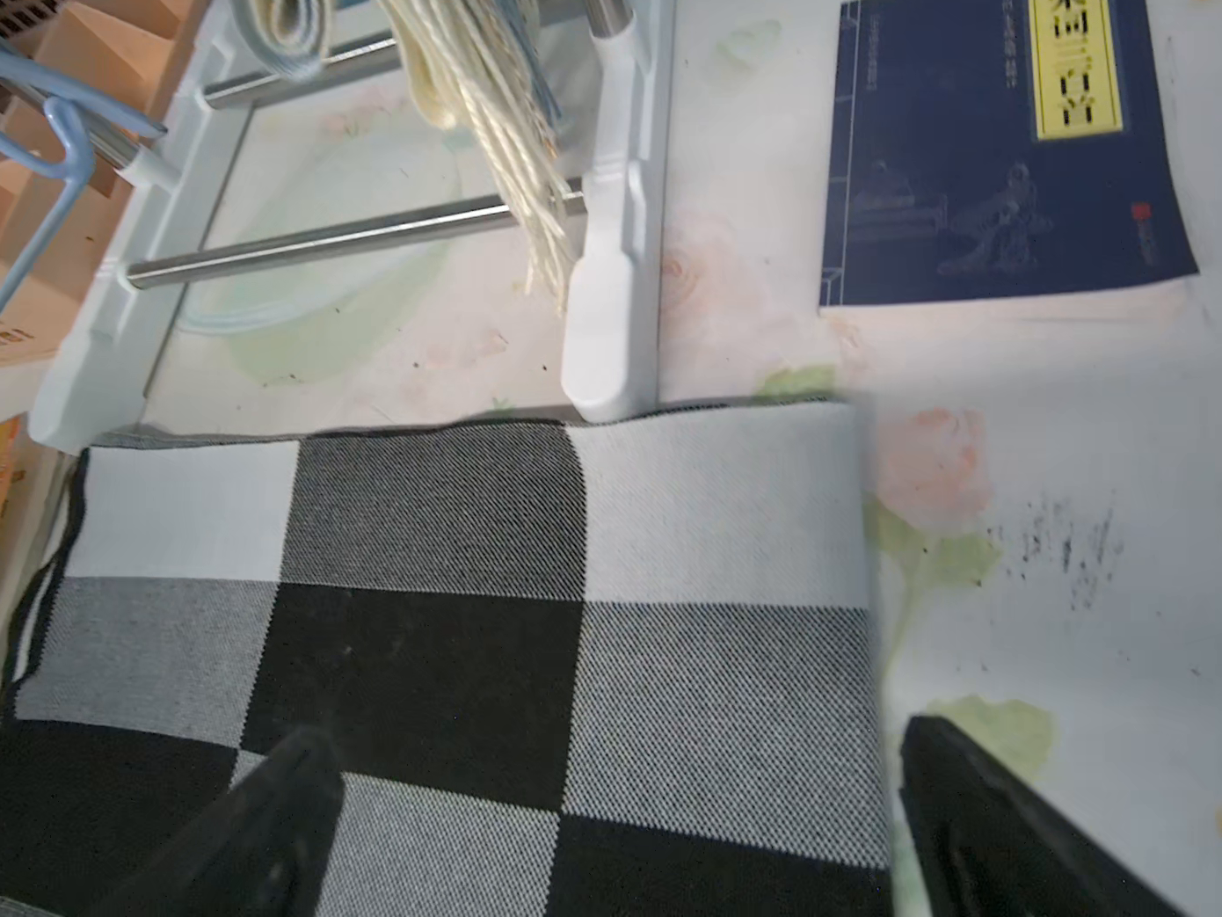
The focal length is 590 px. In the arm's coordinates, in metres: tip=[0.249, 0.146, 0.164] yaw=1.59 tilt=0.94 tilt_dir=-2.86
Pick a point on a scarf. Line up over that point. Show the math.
Scarf: pixel (482, 592)
Going straight down, the gripper lands at: (740, 722)
Offset right in the image: about -0.114 m
Offset up in the image: about 0.049 m
Image right, in the arm's axes = (cos(yaw), sin(yaw)) = (cos(1.59), sin(1.59)) = (-0.019, 1.000)
Image up, in the arm's axes = (-sin(yaw), cos(yaw)) = (-1.000, -0.019)
Move = offset right * image right + offset up * image up = -0.114 * (-0.019, 1.000) + 0.049 * (-1.000, -0.019) = (-0.047, -0.115) m
Goal = tip + move = (0.249, 0.146) + (-0.047, -0.115) = (0.202, 0.031) m
Distance to move = sqrt((-0.047)^2 + (-0.115)^2) = 0.124 m
Lined up to begin with (within 0.02 m)? 0.124 >= 0.02, so no
